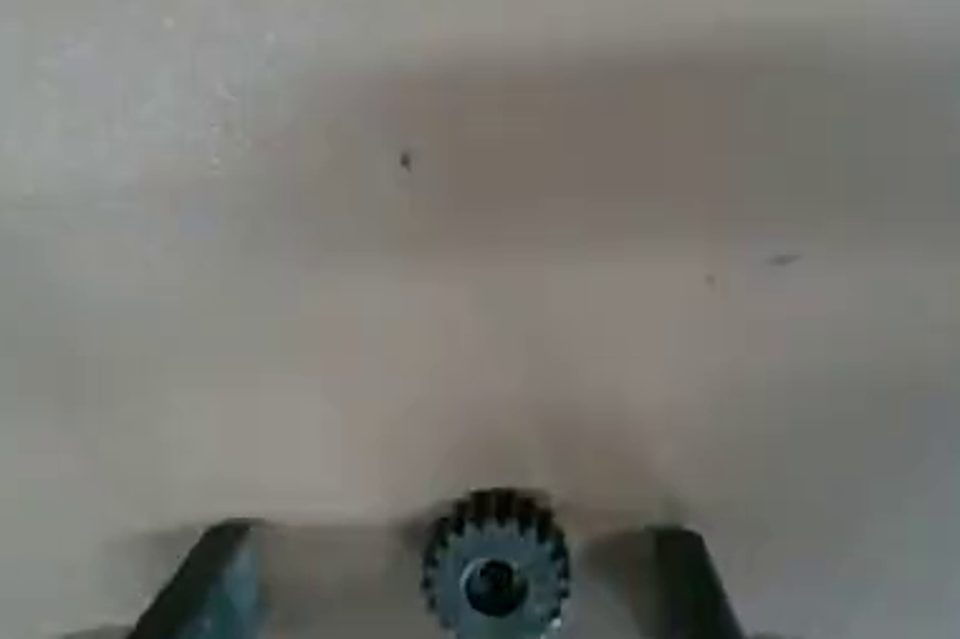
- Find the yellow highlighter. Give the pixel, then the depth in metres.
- I can't tell, because I don't see any yellow highlighter.
